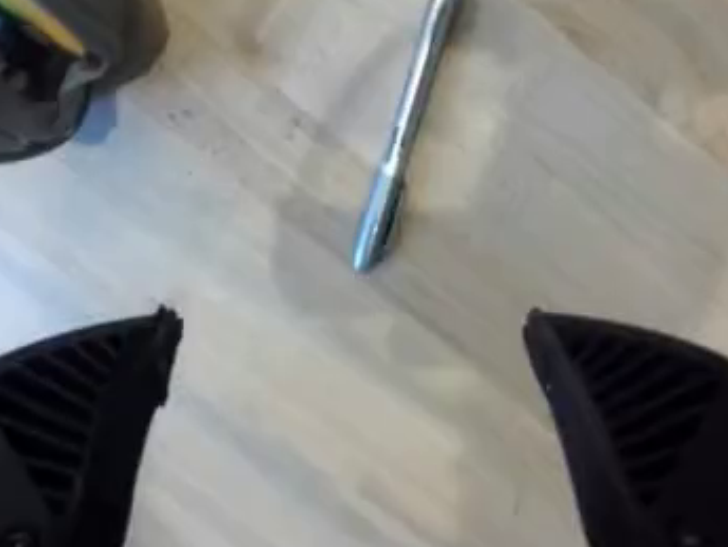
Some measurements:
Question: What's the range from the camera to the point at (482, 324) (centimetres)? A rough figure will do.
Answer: 36 cm

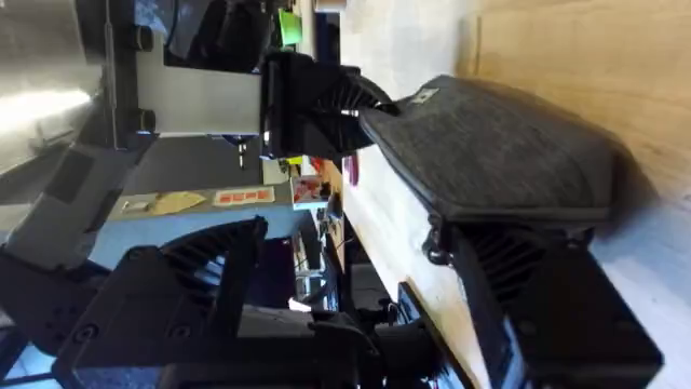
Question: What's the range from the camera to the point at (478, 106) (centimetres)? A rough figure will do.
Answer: 28 cm

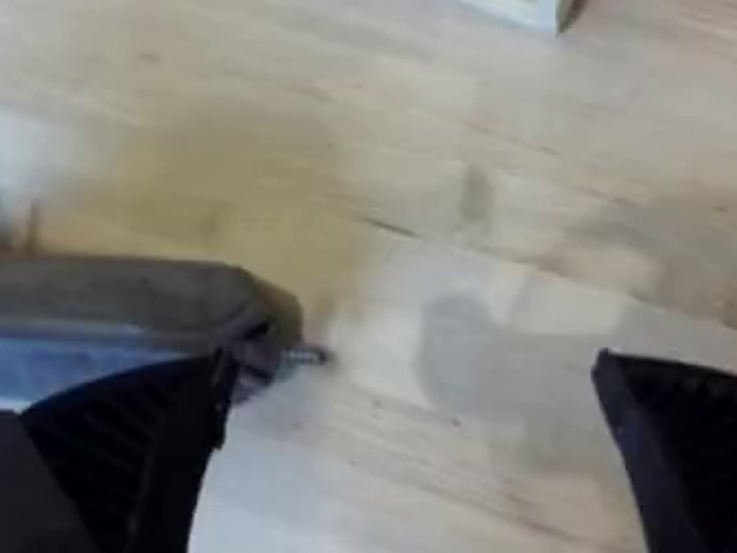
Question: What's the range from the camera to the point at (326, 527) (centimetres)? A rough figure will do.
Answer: 46 cm

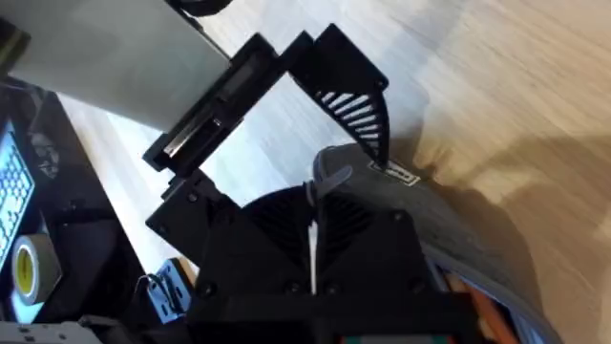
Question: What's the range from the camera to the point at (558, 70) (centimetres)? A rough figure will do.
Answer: 25 cm

